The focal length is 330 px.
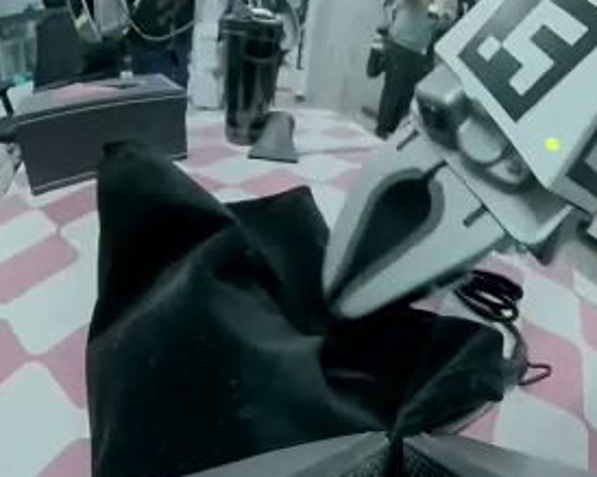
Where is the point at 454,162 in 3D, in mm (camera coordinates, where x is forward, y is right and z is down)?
(144, 72, -38)

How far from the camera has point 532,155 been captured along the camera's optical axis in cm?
9.3

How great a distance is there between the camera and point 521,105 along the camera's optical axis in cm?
9.7

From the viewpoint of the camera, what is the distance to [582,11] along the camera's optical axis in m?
0.074

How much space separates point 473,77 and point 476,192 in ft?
0.165

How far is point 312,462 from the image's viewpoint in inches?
3.17

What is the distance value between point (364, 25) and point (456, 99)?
163.63 inches

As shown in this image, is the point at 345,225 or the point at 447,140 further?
the point at 345,225

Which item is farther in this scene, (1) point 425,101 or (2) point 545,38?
(1) point 425,101

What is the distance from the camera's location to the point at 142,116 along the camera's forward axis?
1.334ft

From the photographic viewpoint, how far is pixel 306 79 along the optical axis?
12.616 feet

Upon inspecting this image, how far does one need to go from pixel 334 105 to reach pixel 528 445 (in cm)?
414.8

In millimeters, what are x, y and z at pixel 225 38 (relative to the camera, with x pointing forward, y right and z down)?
(443, -112, -278)

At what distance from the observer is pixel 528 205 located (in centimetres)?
11.3

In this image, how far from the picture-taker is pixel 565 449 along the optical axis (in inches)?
5.67

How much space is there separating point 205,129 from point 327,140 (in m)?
0.210

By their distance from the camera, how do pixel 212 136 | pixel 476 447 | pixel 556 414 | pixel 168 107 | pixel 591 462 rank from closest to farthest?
pixel 476 447, pixel 591 462, pixel 556 414, pixel 168 107, pixel 212 136

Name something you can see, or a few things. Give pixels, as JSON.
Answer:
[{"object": "bag", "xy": [223, 340]}]
